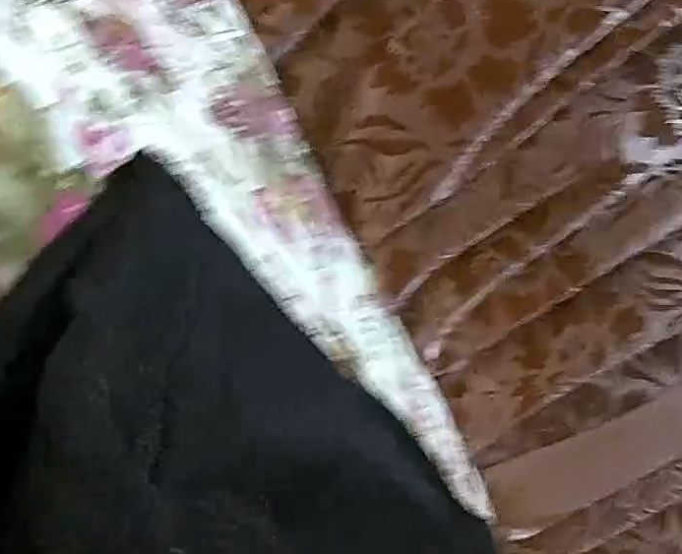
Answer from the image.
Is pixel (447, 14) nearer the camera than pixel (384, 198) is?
Yes
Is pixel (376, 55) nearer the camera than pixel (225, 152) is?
No
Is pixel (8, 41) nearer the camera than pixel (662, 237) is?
Yes
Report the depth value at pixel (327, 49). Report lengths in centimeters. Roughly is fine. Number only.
61
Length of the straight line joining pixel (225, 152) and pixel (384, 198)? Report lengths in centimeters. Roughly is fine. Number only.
29
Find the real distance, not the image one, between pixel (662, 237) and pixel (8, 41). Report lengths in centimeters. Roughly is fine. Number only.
65
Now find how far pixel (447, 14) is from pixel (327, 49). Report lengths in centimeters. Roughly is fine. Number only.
13
